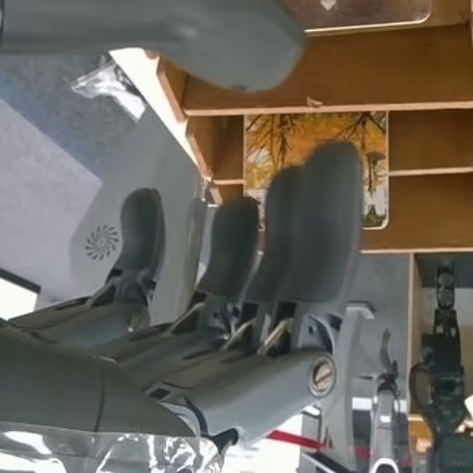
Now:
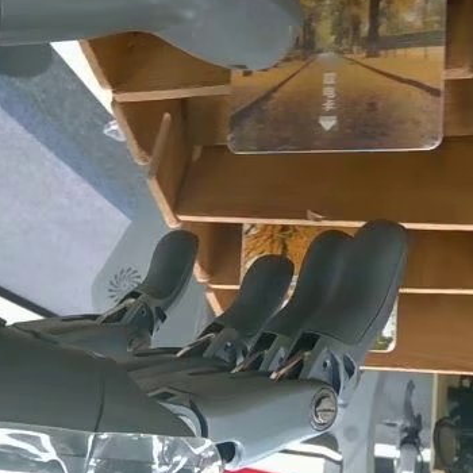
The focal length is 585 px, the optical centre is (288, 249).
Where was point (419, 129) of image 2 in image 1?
[411, 4]
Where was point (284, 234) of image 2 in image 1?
[283, 128]
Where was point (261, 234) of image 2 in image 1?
[261, 130]
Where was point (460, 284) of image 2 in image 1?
[445, 163]
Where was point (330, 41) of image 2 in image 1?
out of view
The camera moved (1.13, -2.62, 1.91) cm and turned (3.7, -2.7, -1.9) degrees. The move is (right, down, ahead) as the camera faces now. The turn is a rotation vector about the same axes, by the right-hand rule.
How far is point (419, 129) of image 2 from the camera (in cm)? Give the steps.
In image 1: (411, 4)
Lens distortion: small
With the camera's turn undone = (411, 4) rotated by (-3.7, 2.7, 1.9) degrees = (444, 49)
Parallax in y = 49 − 129 = -80 px
Pixels from centre = 49 − 249 = -200 px
Depth = (focal length × move down − pixels from centre × move ahead) ÷ parallax = (585 × (-2.62) − (-200) × 1.91) ÷ (-80) = (-1532.7 − (-382)) ÷ (-80) = -1150.7 ÷ (-80) = 14.4 cm
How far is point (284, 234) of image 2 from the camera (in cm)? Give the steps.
In image 1: (283, 128)
Lens distortion: small
With the camera's turn undone = (283, 128) rotated by (-3.7, 2.7, 1.9) degrees = (314, 167)
Parallax in y = 167 − 234 = -67 px
Pixels from centre = 167 − 249 = -82 px
Depth = (focal length × move down − pixels from centre × move ahead) ÷ parallax = (585 × (-2.62) − (-82) × 1.91) ÷ (-67) = (-1532.7 − (-156.62)) ÷ (-67) = -1376.08 ÷ (-67) = 20.5 cm
